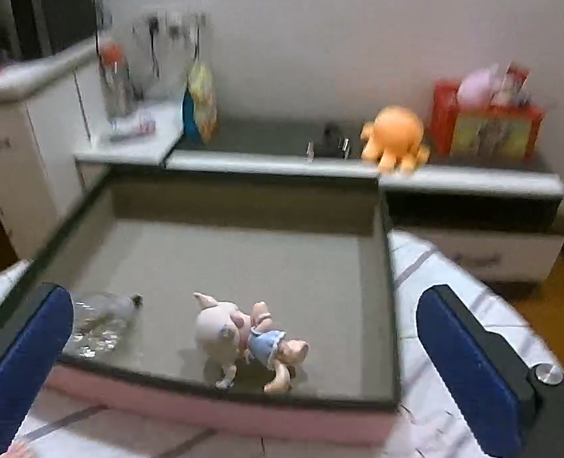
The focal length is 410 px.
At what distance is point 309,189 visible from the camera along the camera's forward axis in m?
0.39

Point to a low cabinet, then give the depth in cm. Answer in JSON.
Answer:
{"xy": [450, 181], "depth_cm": 101.6}

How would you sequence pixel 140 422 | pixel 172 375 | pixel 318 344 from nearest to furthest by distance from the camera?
pixel 140 422
pixel 172 375
pixel 318 344

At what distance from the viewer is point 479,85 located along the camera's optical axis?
1031 mm

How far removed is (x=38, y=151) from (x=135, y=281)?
837 mm

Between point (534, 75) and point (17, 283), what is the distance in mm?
1455

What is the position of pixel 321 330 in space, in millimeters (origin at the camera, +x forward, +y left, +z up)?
(305, -31, -77)

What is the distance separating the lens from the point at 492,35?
1.07 metres

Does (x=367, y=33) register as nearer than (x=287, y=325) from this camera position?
No

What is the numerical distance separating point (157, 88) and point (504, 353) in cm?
143.5

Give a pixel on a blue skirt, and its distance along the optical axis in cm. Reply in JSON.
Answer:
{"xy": [266, 348], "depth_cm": 24.8}

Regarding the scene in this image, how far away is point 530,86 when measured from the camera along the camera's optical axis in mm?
1144

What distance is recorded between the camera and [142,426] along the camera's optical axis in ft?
0.79

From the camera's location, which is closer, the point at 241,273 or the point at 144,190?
the point at 241,273

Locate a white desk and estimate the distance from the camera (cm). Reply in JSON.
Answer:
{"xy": [17, 113], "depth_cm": 87.3}

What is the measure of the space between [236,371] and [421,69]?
1.19 metres

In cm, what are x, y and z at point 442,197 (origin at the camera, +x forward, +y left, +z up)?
(105.0, -43.1, 7.4)

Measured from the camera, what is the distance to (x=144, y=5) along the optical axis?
1.16 m

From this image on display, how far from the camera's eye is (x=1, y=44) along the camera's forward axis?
3.811 ft

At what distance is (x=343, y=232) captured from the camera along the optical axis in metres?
0.39
